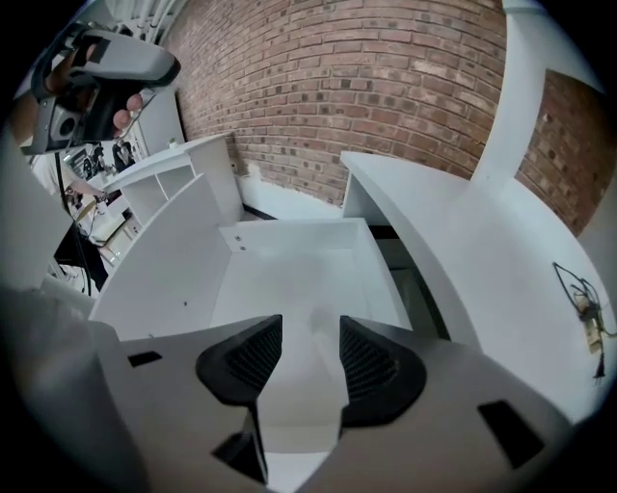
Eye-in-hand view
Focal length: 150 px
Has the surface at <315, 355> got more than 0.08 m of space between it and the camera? Yep
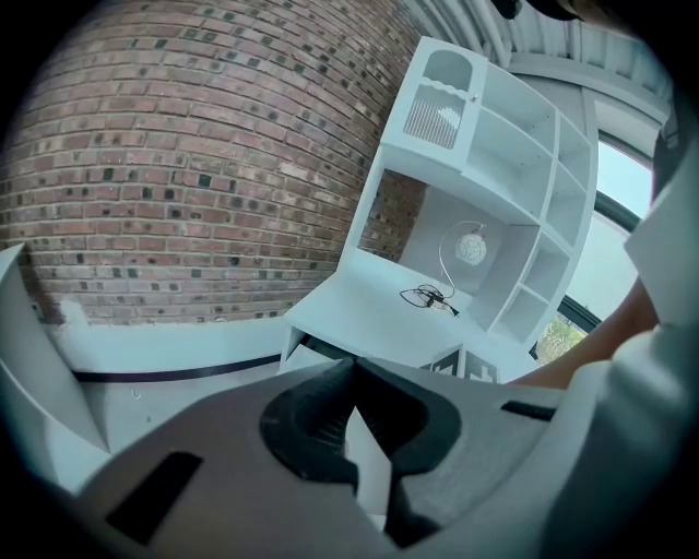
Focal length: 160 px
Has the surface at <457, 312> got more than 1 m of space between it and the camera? Nope
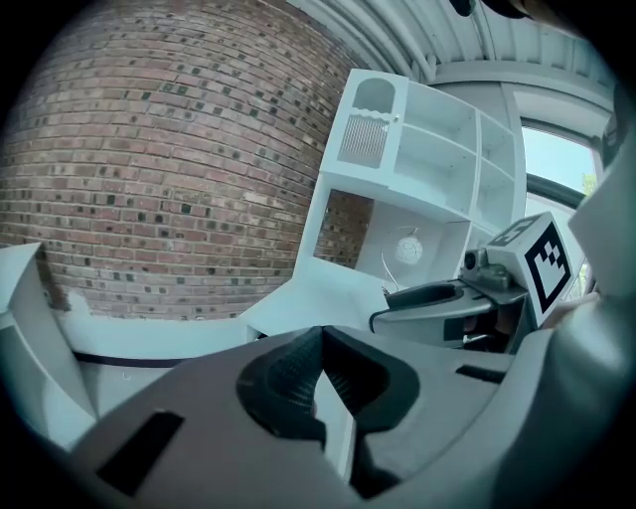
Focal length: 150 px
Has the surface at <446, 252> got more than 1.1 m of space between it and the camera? Nope
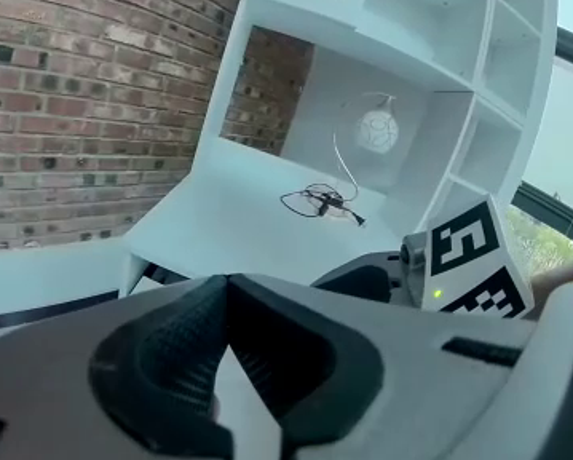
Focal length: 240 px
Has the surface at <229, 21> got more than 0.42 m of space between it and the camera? Yep
